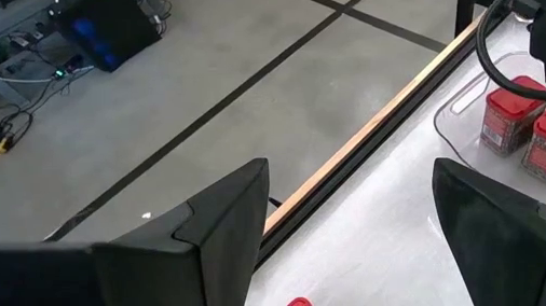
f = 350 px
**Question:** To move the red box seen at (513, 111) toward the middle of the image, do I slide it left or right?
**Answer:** left

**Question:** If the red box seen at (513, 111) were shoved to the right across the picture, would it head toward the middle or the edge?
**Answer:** the edge

